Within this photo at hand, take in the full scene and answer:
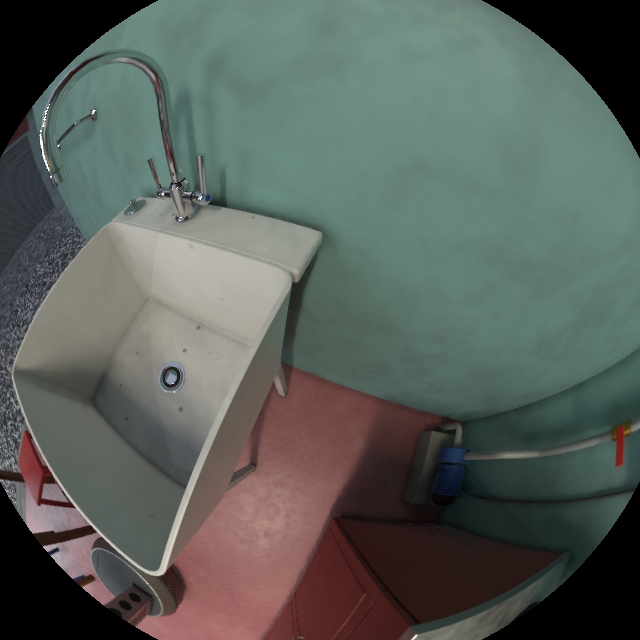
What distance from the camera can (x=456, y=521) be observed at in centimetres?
60.4

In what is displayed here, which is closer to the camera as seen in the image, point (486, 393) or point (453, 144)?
point (453, 144)

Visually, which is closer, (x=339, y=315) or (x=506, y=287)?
(x=506, y=287)

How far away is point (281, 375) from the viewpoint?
28.34 inches

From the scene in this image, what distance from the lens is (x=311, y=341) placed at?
77.4cm

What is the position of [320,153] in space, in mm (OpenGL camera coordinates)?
(1, 244, -251)

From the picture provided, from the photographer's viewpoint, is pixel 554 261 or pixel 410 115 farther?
pixel 554 261

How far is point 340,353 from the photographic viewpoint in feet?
2.539

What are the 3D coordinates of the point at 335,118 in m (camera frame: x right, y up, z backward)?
(0.021, 0.269, -0.199)

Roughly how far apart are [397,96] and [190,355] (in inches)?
27.12

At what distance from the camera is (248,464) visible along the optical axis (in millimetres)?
787

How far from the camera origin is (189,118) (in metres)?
0.216

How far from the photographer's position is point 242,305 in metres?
0.418

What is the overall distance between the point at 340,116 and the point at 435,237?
235mm

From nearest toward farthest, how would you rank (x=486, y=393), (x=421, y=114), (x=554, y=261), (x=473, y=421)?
(x=421, y=114) → (x=554, y=261) → (x=486, y=393) → (x=473, y=421)

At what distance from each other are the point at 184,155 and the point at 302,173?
27.0 cm

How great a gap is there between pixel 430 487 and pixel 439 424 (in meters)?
0.390

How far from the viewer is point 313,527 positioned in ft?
2.273

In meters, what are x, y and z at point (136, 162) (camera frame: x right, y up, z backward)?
(-0.477, 0.409, -0.305)

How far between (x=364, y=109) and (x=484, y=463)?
4.497 feet

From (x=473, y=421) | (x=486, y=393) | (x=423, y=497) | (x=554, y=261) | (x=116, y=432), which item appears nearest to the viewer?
(x=554, y=261)

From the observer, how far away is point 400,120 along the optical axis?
17.5cm

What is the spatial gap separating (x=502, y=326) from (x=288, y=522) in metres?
1.147
